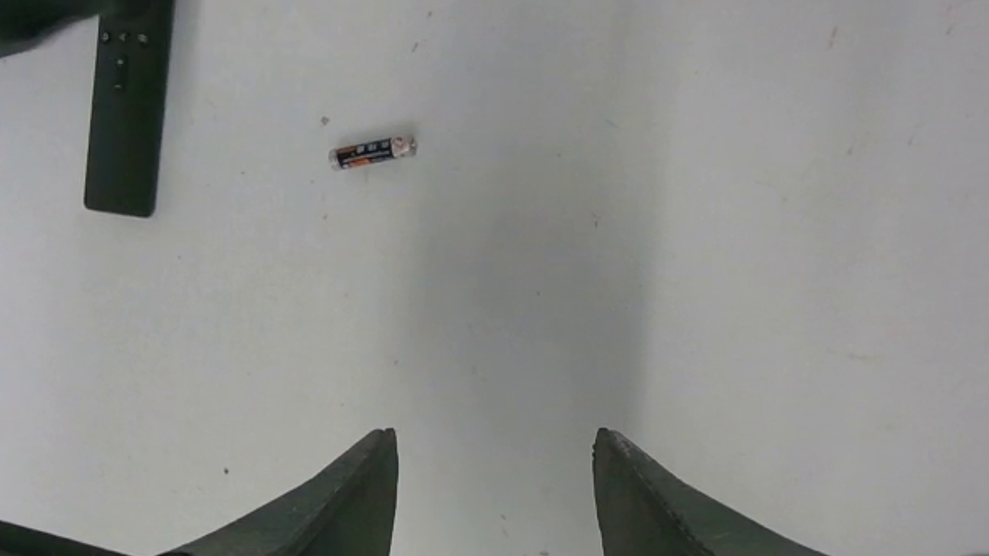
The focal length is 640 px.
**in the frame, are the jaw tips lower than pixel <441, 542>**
no

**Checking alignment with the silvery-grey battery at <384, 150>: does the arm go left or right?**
left

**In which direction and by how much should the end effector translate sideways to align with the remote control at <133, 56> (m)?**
left by 0.19

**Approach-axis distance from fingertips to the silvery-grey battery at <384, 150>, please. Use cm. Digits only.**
19

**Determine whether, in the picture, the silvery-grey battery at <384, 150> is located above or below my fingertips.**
above

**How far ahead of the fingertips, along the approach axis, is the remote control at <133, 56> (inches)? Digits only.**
10

